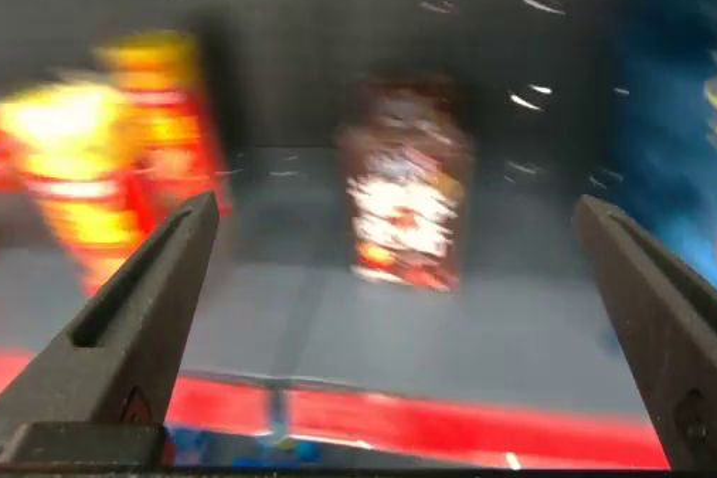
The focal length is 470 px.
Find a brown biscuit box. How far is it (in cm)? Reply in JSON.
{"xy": [407, 146], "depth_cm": 36.9}
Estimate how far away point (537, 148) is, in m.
0.548
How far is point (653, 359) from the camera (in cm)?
8.8
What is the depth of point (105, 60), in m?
0.549
